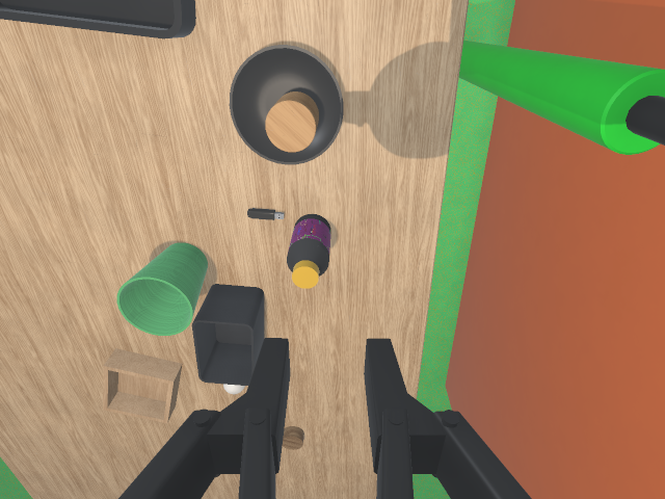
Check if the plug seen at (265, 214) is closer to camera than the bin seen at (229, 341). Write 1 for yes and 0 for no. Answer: 1
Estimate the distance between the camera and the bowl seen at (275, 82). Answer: 0.429 m
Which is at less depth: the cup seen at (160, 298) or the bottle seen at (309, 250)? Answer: The bottle
